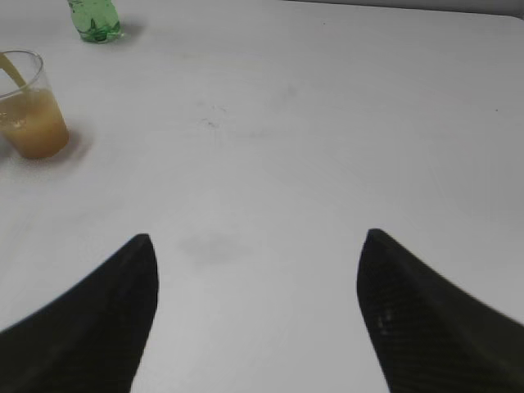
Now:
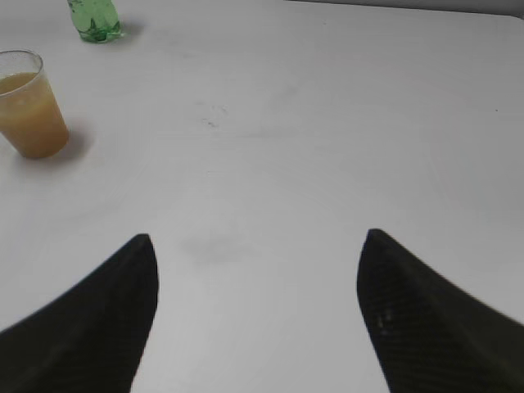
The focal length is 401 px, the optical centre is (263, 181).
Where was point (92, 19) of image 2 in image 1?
[93, 19]
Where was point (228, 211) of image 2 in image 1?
[227, 212]
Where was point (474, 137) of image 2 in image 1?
[474, 138]
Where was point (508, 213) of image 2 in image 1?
[508, 213]
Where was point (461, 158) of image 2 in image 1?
[460, 158]
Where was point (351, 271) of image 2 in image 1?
[351, 271]
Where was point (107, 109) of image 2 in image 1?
[107, 109]
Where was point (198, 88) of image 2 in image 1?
[198, 89]
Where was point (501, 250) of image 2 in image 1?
[500, 250]
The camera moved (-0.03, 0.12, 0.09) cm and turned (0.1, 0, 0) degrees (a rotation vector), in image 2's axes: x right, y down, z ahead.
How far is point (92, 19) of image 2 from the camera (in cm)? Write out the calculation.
Match in image 1: (93, 19)
Lens distortion: small
With the camera's turn undone = (93, 19) rotated by (-0.1, 0, 0) degrees = (93, 20)
Parallax in x = 93 − 92 = 1 px, too small to triangulate
Depth ≈ 54.7 cm
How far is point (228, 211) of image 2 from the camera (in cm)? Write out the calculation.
Match in image 1: (227, 212)
Lens distortion: small
With the camera's turn undone = (227, 212) rotated by (-0.1, 0, 0) degrees = (227, 213)
Parallax in y = 213 − 211 = 2 px, too small to triangulate
Depth ≈ 38.4 cm
